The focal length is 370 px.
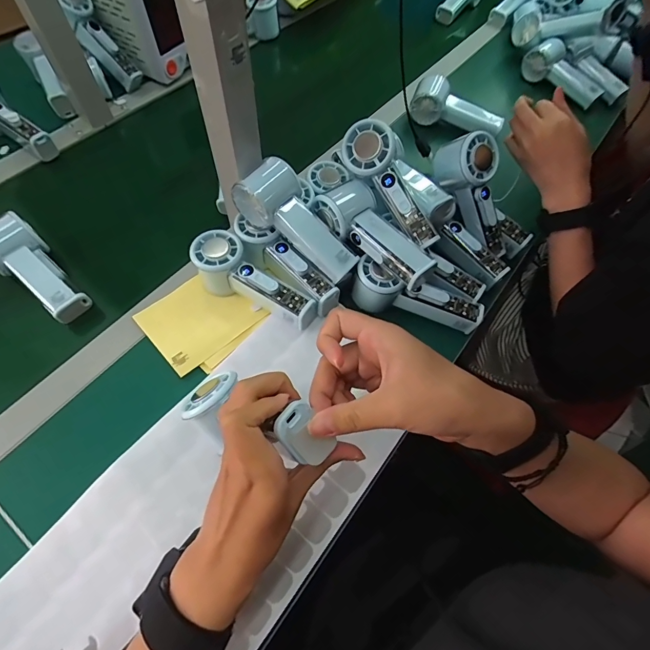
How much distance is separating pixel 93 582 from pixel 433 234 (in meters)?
0.455

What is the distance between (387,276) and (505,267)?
0.160 meters

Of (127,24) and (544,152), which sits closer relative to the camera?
(544,152)

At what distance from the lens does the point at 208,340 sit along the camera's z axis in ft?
1.407

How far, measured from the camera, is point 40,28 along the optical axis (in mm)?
468

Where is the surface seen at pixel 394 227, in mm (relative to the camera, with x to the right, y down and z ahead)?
(78, -109, 418)

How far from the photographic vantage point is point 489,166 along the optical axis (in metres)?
0.430

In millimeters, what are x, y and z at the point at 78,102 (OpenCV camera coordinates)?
(-372, -335, 561)

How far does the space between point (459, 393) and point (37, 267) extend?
478 mm

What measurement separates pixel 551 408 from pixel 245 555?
2.050 ft

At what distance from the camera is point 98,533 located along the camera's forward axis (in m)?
0.326

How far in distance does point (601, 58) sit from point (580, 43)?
0.093 m

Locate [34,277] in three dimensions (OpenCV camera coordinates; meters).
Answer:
(-0.335, -0.055, 0.430)

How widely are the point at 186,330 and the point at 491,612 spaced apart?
14.84 inches

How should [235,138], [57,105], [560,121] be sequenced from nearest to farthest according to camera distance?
[235,138] < [560,121] < [57,105]

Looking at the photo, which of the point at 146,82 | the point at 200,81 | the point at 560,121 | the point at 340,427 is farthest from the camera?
the point at 146,82

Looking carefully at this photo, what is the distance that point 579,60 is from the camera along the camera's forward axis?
0.684m

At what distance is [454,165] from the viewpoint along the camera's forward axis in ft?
1.449

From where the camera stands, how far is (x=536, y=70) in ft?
2.242

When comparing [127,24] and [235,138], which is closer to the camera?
[235,138]

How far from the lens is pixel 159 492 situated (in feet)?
1.116

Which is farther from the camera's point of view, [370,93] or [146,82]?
[370,93]

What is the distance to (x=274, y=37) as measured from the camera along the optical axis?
0.727m
